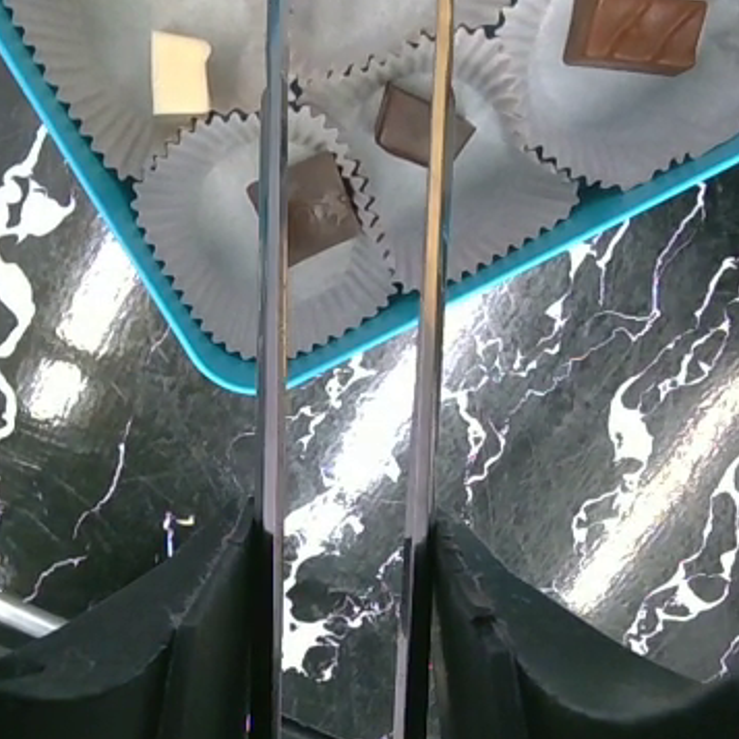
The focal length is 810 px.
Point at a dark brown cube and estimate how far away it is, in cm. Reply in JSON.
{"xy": [628, 32], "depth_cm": 22.8}
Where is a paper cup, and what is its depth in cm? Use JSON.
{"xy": [613, 129], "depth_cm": 24.4}
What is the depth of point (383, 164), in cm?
23.8
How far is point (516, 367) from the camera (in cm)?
28.2
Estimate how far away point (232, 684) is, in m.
0.113
